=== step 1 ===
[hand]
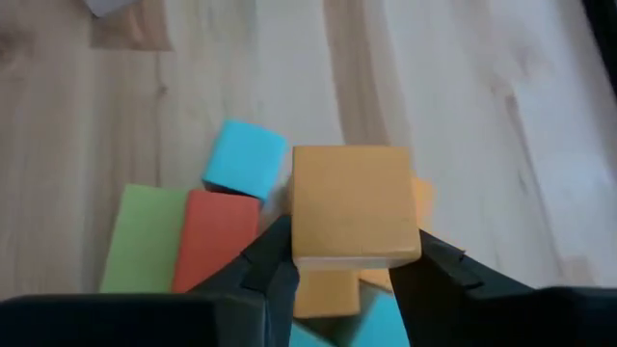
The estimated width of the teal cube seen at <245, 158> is three centimetres.
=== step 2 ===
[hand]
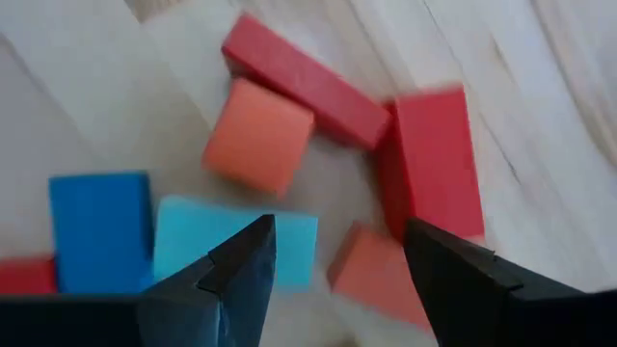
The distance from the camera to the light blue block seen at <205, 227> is twelve centimetres.
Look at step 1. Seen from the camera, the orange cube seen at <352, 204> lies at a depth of eight centimetres.
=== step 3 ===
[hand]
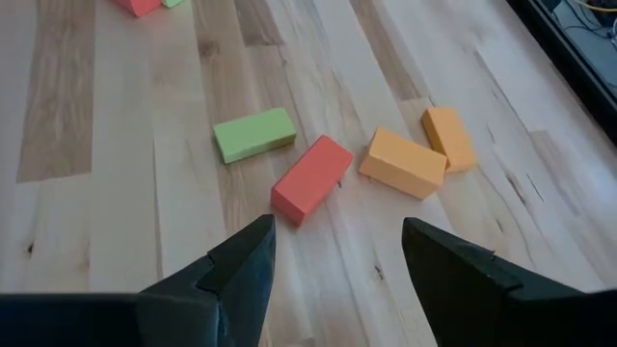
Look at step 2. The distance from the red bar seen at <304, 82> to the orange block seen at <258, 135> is two centimetres.
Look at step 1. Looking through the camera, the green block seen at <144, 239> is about fourteen centimetres away.
